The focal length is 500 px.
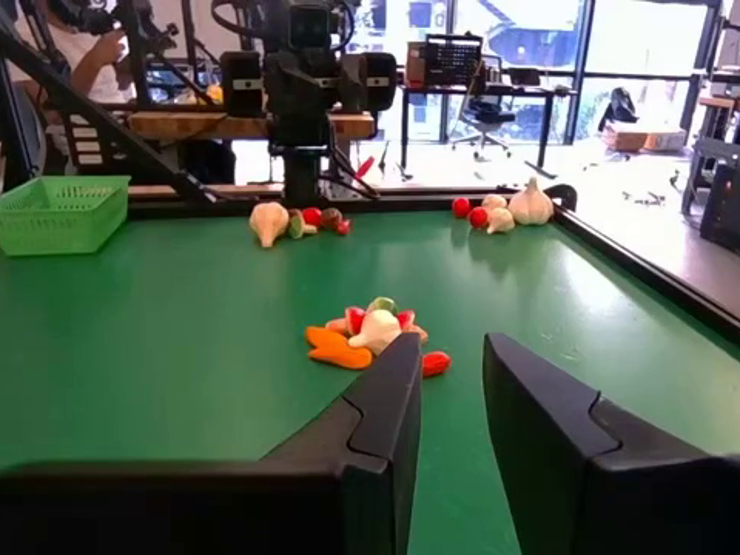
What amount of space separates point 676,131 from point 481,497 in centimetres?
424.3

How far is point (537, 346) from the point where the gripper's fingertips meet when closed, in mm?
337

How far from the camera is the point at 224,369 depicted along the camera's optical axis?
0.399 metres

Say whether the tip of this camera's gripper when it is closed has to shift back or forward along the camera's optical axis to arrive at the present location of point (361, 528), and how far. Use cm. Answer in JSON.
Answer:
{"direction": "back", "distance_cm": 6.4}

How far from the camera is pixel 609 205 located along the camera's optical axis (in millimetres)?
3224

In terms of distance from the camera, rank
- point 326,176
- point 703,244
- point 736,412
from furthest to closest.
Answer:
1. point 703,244
2. point 326,176
3. point 736,412

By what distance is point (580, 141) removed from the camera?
153.80 inches

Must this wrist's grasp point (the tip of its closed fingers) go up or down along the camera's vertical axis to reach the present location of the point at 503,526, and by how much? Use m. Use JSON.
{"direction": "down", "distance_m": 0.113}

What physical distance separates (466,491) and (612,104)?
4.157 metres

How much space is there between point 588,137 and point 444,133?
1258 millimetres

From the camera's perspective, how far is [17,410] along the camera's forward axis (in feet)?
1.189

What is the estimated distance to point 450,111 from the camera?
353.9cm

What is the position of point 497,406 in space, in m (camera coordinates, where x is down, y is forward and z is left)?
(0.024, 0.092, -0.024)

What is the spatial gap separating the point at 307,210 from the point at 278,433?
0.409m

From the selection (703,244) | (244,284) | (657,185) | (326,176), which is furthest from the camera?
(657,185)

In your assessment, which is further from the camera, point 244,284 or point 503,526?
point 244,284

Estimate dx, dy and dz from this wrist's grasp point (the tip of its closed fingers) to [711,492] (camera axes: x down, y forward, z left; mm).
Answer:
(-1, -71, -6)

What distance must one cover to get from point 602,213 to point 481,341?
303.5cm

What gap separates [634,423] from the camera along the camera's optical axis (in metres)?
0.064

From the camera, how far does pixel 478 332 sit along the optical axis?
0.442m

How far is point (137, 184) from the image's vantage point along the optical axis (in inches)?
33.14

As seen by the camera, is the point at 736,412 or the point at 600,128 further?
the point at 600,128

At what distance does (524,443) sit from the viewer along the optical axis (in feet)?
0.255

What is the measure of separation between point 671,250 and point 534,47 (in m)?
1.954

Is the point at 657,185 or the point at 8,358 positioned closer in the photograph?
the point at 8,358

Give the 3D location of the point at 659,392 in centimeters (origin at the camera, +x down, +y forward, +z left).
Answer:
(8.4, 34.7, -21.1)

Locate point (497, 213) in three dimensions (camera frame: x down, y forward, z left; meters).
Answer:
(-0.088, 0.674, -0.175)
